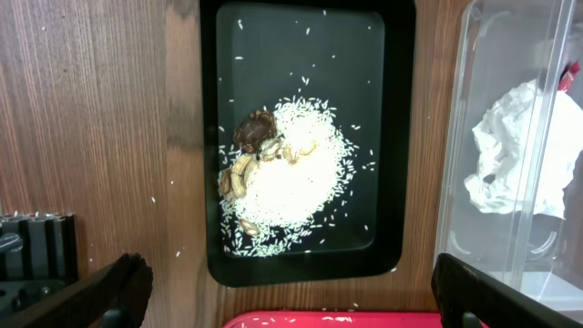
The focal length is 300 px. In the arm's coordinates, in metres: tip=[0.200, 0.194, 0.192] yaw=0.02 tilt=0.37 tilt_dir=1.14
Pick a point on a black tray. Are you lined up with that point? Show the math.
Black tray: pixel (301, 268)
Going straight down, the gripper lands at: (256, 174)
Gap right in the image ≈ 0.047 m
Gap up in the image ≈ -0.102 m
Image right, in the arm's axes = (cos(yaw), sin(yaw)) = (cos(0.02), sin(0.02)) = (1.000, 0.020)
Image up, in the arm's axes = (-sin(yaw), cos(yaw)) = (-0.020, 1.000)
Move = gap right × image right + gap up × image up = 0.047 × (1.000, 0.020) + (-0.102) × (-0.020, 1.000) = (0.049, -0.101) m
Goal = tip + move = (0.200, 0.194) + (0.049, -0.101) = (0.249, 0.093) m
Length of the move = √(0.049² + (-0.101)²) = 0.112 m
Lined up (within 0.02 m)? 0.112 ≥ 0.02, so no
